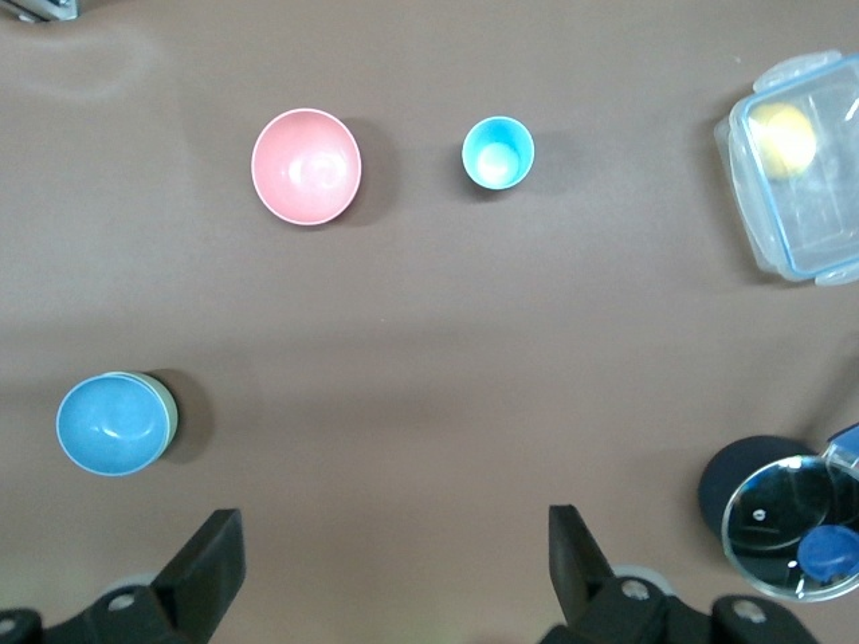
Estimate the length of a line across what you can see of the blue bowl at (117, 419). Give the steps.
True span ~ 14.7 cm
Opposite edges: (57, 423), (176, 423)
Span in pixels = 176 - 57 = 119 px
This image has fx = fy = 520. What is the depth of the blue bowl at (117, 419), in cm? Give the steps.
Distance = focal length * true span / span in pixels = 520 * 14.7 / 119 = 64.2 cm
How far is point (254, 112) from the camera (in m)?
0.666
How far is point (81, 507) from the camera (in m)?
0.782
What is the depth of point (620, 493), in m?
0.678
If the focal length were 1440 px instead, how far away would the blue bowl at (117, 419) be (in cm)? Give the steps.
Distance = focal length * true span / span in pixels = 1440 * 14.7 / 119 = 177.9 cm
